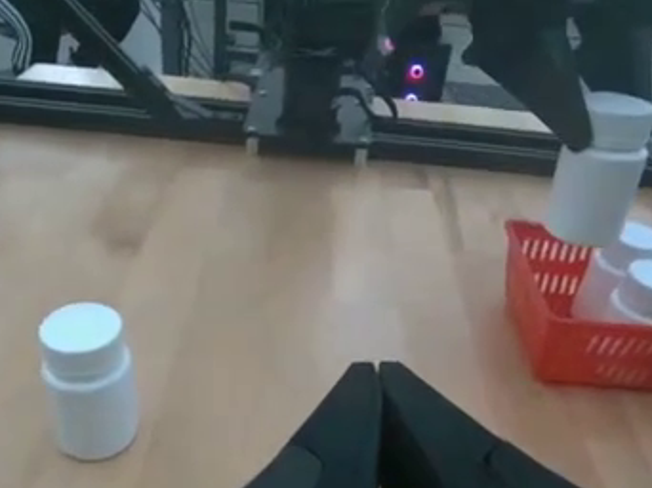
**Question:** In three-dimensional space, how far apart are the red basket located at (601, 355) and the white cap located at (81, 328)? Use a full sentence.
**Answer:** The white cap located at (81, 328) lies at a distance from the red basket located at (601, 355) of about 28.5 cm.

